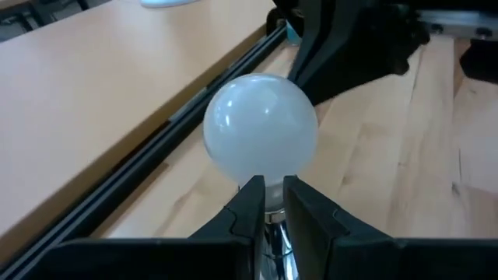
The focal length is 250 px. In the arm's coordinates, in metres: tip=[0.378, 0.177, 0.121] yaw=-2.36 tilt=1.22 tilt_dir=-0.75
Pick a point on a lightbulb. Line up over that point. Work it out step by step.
Lightbulb: at (260, 117)
Where the gripper would land: below the image
Gap right in the image ~ -0.004 m
Gap up in the image ~ 0.025 m
Image right, in the arm's axes = (cos(yaw), sin(yaw)) = (cos(-2.36), sin(-2.36)) = (-0.710, -0.704)
Image up, in the arm's axes = (-sin(yaw), cos(yaw)) = (0.704, -0.710)
Move = gap right * image right + gap up * image up = -0.004 * (-0.710, -0.704) + 0.025 * (0.704, -0.710) = (0.020, -0.015) m
Goal = tip + move = (0.378, 0.177) + (0.020, -0.015) = (0.398, 0.162) m
Distance to move = sqrt(0.020**2 + (-0.015)**2) = 0.025 m
Lined up already (within 0.02 m)? 0.025 >= 0.02, so no
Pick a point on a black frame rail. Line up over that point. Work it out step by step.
Black frame rail: at (80, 221)
Where the gripper would land: below the image
Gap right in the image ~ -0.183 m
Gap up in the image ~ 0.059 m
Image right, in the arm's axes = (cos(yaw), sin(yaw)) = (cos(-2.36), sin(-2.36)) = (-0.710, -0.704)
Image up, in the arm's axes = (-sin(yaw), cos(yaw)) = (0.704, -0.710)
Move = gap right * image right + gap up * image up = -0.183 * (-0.710, -0.704) + 0.059 * (0.704, -0.710) = (0.171, 0.087) m
Goal = tip + move = (0.378, 0.177) + (0.171, 0.087) = (0.549, 0.264) m
Distance to move = sqrt(0.171**2 + 0.087**2) = 0.192 m
Lined up already (within 0.02 m)? 0.192 >= 0.02, so no
